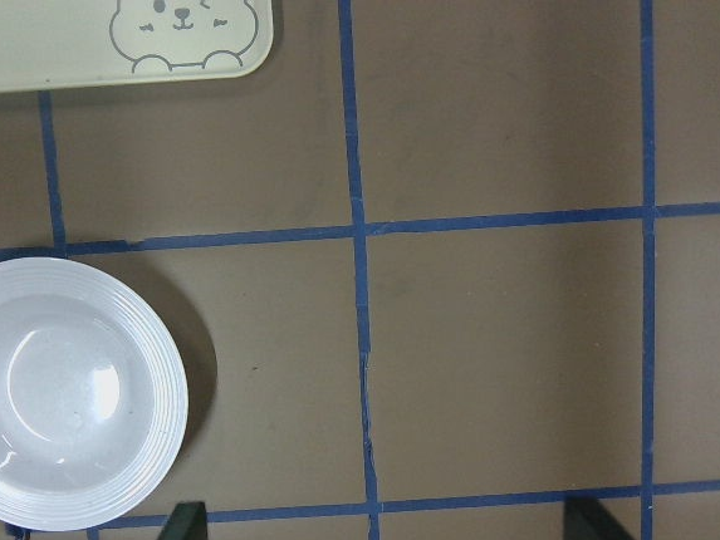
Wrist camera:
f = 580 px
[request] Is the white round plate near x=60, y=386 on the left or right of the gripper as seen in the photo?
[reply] Left.
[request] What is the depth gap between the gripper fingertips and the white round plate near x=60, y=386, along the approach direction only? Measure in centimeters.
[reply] About 32.9 centimeters.
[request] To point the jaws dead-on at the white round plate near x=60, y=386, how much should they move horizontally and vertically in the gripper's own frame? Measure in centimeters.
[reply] Left 24.7 centimeters / down 5.1 centimeters.
